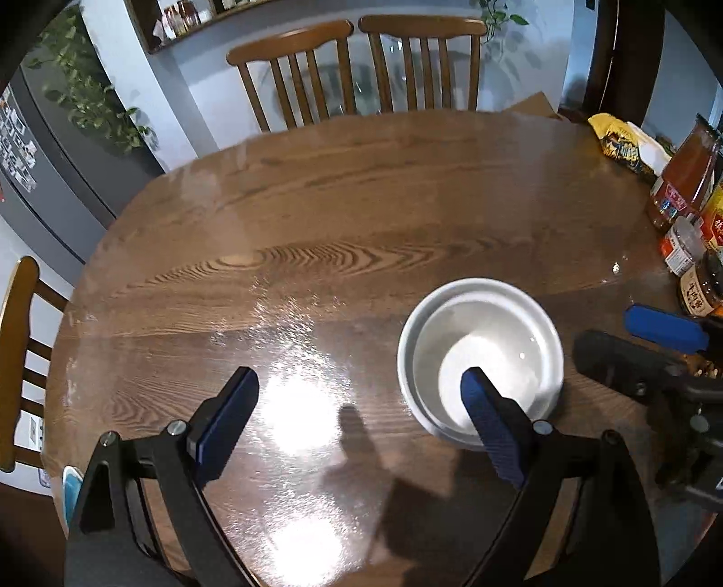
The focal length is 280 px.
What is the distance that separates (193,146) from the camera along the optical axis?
2.989 feet

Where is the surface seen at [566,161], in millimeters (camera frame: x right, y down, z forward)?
(266, -174, 258)

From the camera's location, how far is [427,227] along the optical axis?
227 mm

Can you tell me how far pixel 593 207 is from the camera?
0.218m

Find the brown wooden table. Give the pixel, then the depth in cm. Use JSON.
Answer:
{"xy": [316, 217], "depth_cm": 25.0}

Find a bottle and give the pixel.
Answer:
[687, 176]

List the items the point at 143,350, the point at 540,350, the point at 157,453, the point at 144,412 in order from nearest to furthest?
1. the point at 157,453
2. the point at 540,350
3. the point at 144,412
4. the point at 143,350

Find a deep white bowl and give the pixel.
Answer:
(481,357)

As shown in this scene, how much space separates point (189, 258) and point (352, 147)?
0.227 meters

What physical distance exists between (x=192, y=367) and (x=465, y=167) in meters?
0.328

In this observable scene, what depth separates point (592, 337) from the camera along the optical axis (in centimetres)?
15.9

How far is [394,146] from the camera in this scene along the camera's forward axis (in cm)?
29.2

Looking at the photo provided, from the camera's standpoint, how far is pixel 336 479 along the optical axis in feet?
0.474

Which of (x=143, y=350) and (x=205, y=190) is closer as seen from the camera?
(x=143, y=350)

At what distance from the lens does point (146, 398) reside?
18.2cm

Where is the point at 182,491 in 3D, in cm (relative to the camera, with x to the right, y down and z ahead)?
(-4.4, 4.7, 4.3)

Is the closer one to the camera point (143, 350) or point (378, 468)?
point (378, 468)

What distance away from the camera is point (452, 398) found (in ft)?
0.502

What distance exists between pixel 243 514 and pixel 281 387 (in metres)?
0.103

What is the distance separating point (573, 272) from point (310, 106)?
99.2 centimetres
